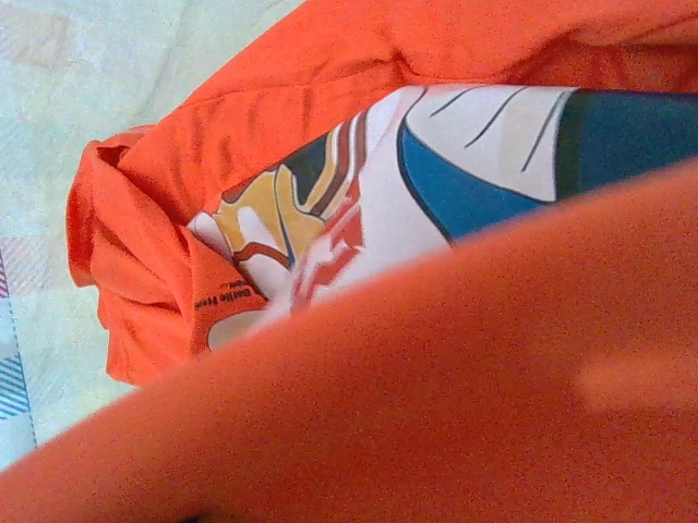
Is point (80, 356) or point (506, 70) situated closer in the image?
point (506, 70)

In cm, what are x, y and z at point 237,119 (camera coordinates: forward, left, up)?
(21.9, 5.5, 7.4)

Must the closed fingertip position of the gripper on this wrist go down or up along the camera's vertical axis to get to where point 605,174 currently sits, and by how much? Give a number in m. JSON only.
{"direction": "up", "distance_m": 0.052}

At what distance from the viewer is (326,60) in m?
0.178

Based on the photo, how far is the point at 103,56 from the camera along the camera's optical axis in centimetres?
31.4

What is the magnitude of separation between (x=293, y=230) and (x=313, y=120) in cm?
5.0

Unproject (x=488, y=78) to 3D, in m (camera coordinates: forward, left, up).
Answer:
(0.125, -0.042, 0.054)

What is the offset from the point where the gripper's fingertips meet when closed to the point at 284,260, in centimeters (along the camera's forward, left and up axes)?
(9.6, 2.8, 3.6)

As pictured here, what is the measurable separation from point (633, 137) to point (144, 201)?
247 mm

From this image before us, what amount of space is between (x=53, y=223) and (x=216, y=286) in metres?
0.318

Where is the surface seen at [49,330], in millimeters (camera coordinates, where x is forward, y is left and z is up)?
(477, 331, -76)

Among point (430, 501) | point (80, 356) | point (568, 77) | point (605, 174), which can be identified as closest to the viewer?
point (430, 501)

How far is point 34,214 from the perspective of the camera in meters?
0.458

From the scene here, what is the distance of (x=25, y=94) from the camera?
0.423 m

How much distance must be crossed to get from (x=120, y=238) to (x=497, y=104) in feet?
0.862

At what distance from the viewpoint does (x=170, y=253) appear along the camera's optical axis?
9.54 inches

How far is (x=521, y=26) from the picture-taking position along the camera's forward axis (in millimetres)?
114

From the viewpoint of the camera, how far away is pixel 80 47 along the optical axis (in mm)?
335

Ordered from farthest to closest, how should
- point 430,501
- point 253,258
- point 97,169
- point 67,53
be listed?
point 67,53
point 97,169
point 253,258
point 430,501

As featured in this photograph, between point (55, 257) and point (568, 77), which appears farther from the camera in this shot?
point (55, 257)

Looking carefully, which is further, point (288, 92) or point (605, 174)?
point (288, 92)

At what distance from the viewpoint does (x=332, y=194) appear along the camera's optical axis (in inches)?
6.23

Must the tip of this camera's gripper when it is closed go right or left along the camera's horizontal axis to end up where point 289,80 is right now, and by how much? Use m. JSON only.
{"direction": "left", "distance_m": 0.026}

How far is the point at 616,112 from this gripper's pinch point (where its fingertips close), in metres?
0.086

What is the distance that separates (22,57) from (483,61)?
48.1 centimetres

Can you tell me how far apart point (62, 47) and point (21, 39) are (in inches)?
3.85

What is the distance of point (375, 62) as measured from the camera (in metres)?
0.162
